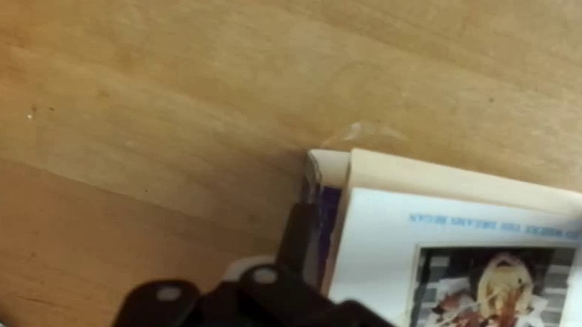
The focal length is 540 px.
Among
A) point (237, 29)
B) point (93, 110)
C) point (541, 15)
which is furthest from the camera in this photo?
point (93, 110)

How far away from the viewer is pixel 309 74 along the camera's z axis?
0.623 ft

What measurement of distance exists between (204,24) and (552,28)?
11.6 centimetres

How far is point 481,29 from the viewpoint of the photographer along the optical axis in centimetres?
17.2

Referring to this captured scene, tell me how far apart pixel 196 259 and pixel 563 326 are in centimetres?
14.3

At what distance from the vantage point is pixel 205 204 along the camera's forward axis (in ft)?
0.720

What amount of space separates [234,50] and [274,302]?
108mm

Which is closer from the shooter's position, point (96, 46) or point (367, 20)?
point (367, 20)

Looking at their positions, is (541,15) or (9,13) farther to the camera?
(9,13)

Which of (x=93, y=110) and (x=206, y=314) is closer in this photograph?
(x=206, y=314)

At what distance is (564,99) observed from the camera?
0.176 m

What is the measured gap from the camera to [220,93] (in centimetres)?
19.9

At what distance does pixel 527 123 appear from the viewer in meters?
0.182

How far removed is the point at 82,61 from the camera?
0.204 meters

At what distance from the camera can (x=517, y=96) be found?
179mm

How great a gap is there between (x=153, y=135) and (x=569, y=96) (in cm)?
15.0

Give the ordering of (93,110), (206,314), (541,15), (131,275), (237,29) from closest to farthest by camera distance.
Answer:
(206,314), (541,15), (237,29), (93,110), (131,275)

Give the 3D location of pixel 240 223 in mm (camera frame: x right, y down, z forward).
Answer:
(-20, 24, 220)

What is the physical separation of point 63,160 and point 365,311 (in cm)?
16.4

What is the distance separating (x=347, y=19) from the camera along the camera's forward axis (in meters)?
0.179

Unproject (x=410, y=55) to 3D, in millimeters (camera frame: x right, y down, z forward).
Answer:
(41, -37, 180)

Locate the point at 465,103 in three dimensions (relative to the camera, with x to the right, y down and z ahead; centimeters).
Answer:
(6.1, -2.1, 18.3)
